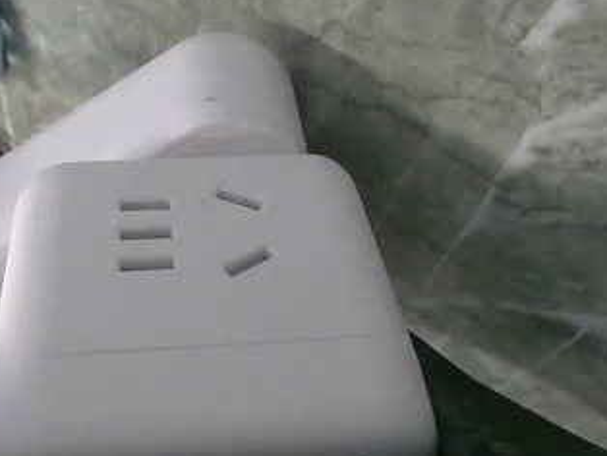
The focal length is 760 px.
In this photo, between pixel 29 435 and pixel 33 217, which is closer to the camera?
pixel 29 435

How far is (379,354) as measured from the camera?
9.9 centimetres

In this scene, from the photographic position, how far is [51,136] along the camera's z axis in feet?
0.495

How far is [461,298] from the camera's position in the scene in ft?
0.489

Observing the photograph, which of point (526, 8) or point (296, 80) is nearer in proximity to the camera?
point (526, 8)

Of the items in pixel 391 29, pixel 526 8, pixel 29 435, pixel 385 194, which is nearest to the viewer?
pixel 29 435

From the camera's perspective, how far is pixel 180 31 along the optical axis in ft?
0.580

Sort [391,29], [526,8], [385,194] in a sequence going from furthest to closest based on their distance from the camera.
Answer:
[385,194], [391,29], [526,8]

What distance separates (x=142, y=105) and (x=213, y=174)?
0.091 feet

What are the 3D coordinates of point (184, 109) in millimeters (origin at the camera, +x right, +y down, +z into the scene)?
(-21, -20, 130)

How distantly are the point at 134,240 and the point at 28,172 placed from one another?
0.165ft

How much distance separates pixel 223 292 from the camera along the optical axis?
10.3cm

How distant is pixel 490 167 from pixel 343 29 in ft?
0.117

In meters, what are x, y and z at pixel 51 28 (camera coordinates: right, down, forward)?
(-0.079, -0.063, 0.232)

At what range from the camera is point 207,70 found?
5.36 inches

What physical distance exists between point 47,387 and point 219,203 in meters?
0.039

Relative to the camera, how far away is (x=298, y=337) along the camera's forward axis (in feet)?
0.325

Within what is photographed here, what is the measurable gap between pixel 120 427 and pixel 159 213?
3.6 centimetres

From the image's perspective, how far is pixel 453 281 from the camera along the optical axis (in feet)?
0.486

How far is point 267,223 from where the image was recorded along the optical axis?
113 millimetres

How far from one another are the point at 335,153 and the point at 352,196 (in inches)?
1.41

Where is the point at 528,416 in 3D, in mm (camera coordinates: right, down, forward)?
(27, 23, 95)
